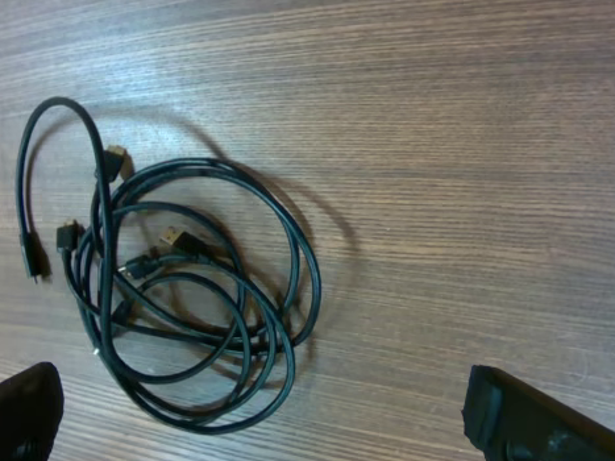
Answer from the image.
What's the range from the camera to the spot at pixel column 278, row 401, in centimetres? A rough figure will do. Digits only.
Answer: 28
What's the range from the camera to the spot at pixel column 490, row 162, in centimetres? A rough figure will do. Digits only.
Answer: 25
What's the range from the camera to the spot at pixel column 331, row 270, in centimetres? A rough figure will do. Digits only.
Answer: 28
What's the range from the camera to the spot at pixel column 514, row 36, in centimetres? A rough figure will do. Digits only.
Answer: 23
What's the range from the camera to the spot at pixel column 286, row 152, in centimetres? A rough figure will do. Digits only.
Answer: 27
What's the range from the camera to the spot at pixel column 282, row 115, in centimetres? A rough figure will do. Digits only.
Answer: 27
